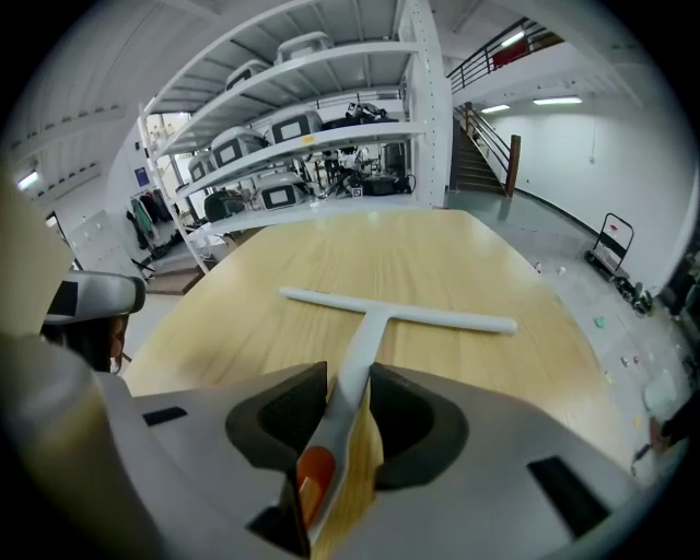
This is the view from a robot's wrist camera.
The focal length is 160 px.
In this image, the depth of the point at (230, 302) is roughly 20.5 centimeters.
From where the picture was taken, the point at (260, 218) is about 102.1 centimeters away.
From the viewpoint of this photo, the point at (276, 205) is 107.4 centimeters away.
The camera's distance to the point at (422, 245) comes out to 24.7 centimeters.
The scene depth at the point at (210, 307) is 20.2 centimeters.
